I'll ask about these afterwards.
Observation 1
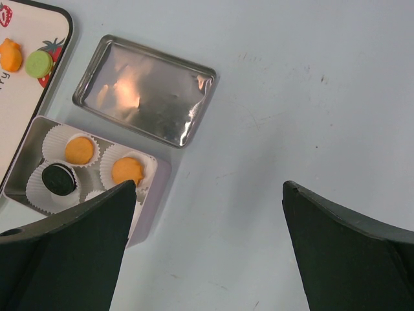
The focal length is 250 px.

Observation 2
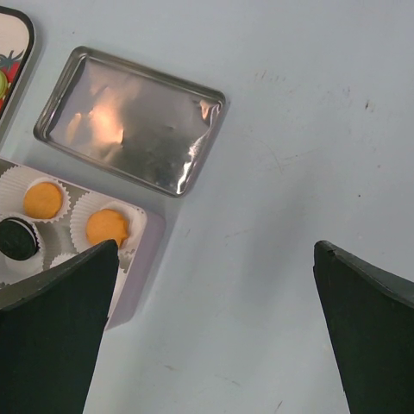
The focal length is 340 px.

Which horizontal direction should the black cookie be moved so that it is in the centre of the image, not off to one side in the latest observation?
Right.

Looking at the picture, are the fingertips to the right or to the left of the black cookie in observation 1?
Right.

